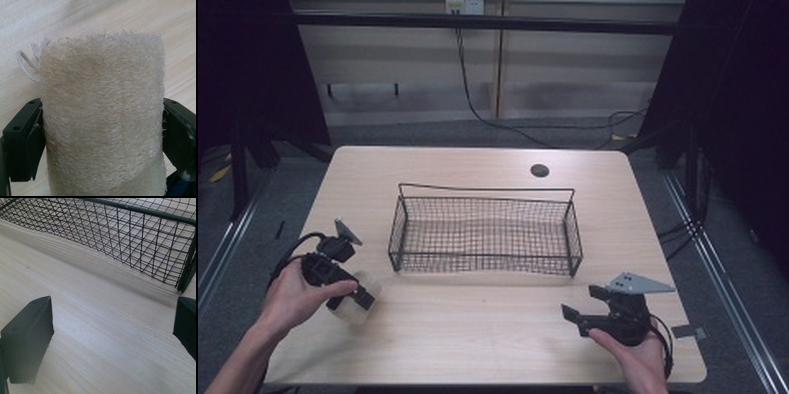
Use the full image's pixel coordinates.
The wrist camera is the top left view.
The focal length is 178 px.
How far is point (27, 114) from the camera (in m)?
0.08
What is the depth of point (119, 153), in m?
0.07
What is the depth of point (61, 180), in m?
0.08
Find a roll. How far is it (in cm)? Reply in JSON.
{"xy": [103, 122], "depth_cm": 6.7}
